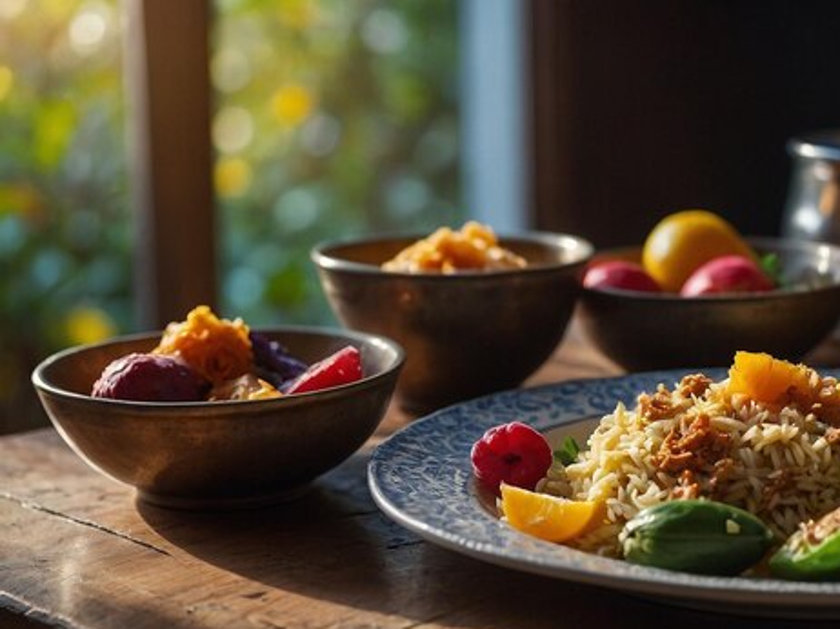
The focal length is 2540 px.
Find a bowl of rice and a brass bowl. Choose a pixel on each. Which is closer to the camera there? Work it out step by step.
Bowl of rice: pixel (457, 302), depth ≈ 114.0 cm
Brass bowl: pixel (220, 429), depth ≈ 97.7 cm
Comparison: 97.7 < 114.0
Closer: brass bowl
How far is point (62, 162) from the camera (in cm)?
170.2
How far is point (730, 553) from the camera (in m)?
0.88
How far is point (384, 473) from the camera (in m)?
0.96
